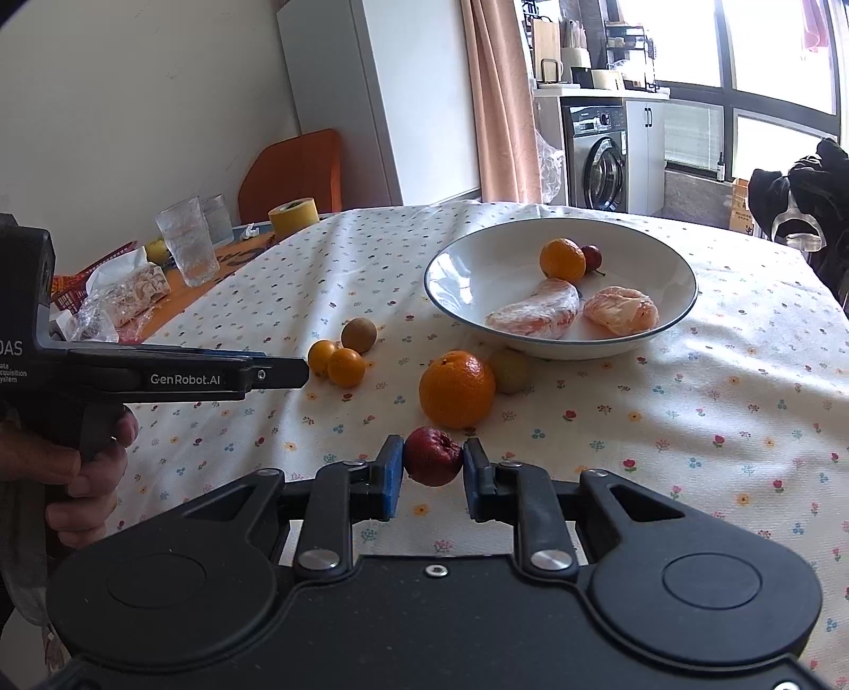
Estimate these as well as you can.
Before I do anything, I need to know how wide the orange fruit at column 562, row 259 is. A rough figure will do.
~0.04 meters
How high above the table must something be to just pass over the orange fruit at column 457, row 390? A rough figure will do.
~0.03 meters
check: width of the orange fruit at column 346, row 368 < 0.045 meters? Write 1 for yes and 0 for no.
1
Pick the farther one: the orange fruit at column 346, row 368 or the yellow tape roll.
the yellow tape roll
